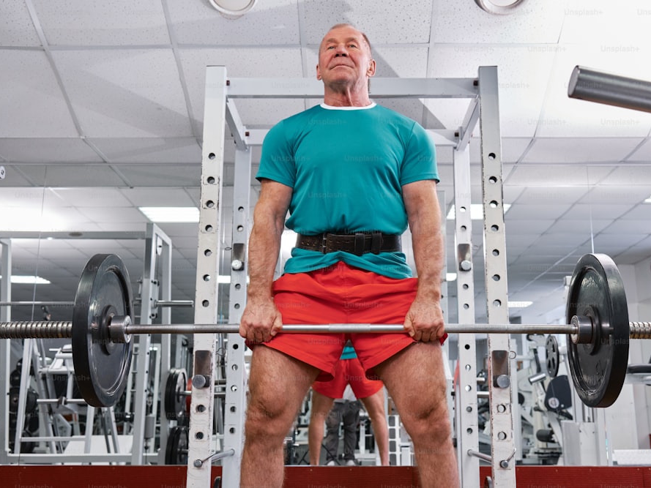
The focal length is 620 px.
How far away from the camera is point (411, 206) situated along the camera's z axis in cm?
174

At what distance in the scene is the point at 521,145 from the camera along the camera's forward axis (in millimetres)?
4464

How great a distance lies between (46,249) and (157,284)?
1.59 meters

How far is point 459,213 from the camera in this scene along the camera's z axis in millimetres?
2696

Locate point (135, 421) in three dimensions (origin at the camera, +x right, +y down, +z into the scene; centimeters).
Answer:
(-118, 111, 384)

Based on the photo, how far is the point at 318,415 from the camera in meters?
3.06

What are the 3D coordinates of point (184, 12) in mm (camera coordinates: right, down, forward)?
(-721, -1184, 3151)

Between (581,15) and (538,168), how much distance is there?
76.1 inches

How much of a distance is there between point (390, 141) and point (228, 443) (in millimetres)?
1279

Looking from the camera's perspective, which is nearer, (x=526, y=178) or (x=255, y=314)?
(x=255, y=314)

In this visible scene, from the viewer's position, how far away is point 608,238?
6.44m

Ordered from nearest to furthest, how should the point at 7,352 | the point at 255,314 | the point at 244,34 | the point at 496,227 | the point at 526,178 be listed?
the point at 255,314, the point at 496,227, the point at 244,34, the point at 7,352, the point at 526,178

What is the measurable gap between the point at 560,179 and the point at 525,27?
89.1 inches

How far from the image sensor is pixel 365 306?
1.61 metres

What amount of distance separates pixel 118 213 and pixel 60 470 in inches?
151

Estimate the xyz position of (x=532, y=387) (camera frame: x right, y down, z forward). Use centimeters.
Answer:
(252, 175, 753)

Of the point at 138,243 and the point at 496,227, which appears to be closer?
the point at 496,227

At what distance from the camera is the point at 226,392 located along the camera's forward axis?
2362 millimetres

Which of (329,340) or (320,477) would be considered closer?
(329,340)

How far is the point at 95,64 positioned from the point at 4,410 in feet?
7.96

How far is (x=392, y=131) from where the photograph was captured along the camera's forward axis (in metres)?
1.76

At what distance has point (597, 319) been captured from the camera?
1545 mm

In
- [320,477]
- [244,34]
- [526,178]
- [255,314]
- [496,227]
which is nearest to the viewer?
[255,314]
